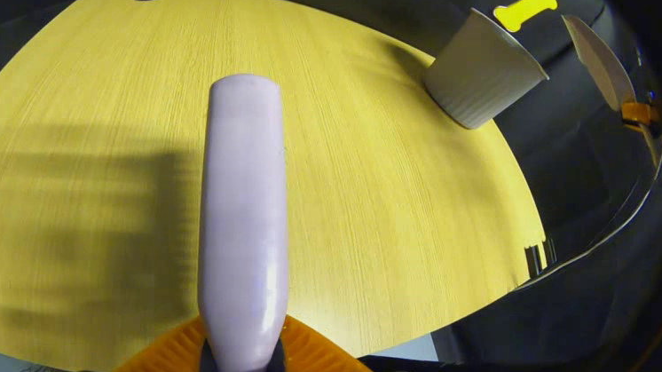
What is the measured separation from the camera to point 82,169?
0.528ft

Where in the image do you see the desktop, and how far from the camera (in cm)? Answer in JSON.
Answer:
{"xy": [382, 217], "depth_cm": 29.8}

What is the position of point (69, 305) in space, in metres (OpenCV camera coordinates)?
(-0.166, 0.097, 0.113)

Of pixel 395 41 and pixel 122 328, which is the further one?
pixel 395 41

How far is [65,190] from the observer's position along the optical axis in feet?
0.477

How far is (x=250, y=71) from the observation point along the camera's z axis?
0.316m

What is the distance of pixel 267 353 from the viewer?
92 mm

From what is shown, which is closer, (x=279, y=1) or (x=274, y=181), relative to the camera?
(x=274, y=181)

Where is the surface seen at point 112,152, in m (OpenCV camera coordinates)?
(-0.177, -0.034, 0.181)

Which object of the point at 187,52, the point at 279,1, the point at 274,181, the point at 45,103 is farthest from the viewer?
the point at 279,1

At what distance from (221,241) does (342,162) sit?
22.1 centimetres

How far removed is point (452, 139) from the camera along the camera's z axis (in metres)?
0.491

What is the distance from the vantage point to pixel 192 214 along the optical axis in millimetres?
196

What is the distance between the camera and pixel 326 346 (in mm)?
104

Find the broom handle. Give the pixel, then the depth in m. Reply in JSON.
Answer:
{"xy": [244, 217], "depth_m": 0.104}

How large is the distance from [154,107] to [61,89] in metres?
0.115

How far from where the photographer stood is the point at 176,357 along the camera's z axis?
0.260ft

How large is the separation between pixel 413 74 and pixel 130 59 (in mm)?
547

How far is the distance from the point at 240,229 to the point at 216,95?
0.075 meters
